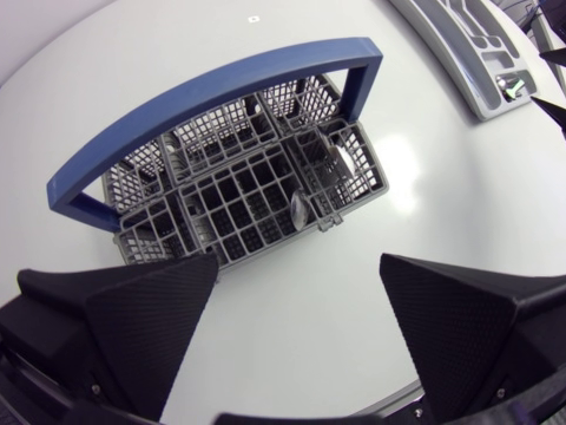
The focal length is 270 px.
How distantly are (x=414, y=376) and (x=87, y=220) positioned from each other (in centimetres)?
40.8

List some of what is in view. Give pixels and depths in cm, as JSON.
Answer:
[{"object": "blue handle", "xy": [204, 100], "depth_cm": 10.2}]

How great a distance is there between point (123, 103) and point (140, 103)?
0.115ft

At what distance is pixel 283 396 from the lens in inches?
11.18

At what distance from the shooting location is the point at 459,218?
323 millimetres

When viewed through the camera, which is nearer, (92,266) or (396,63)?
(92,266)

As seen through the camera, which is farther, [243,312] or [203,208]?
[243,312]

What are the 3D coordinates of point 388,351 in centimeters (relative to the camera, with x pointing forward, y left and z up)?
(29.5, -13.3, -18.3)

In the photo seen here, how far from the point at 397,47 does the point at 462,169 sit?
234mm

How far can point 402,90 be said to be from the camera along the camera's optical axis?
1.148ft

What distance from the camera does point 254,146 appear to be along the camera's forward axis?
200mm

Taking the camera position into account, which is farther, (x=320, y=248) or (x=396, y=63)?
(x=396, y=63)

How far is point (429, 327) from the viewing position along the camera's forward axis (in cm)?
6.8

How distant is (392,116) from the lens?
0.34 m

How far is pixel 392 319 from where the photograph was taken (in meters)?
0.30

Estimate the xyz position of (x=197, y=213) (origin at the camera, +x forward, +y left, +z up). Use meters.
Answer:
(0.205, 0.068, -0.001)

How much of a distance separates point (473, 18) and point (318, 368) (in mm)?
748

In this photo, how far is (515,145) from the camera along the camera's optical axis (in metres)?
0.35
